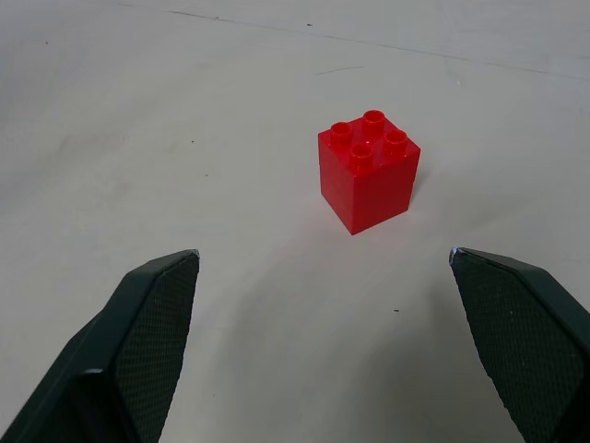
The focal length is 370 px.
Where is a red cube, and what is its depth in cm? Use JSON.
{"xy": [370, 171], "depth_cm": 13.4}
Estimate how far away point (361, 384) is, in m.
0.118
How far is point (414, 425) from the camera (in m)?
0.105
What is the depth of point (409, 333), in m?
0.126
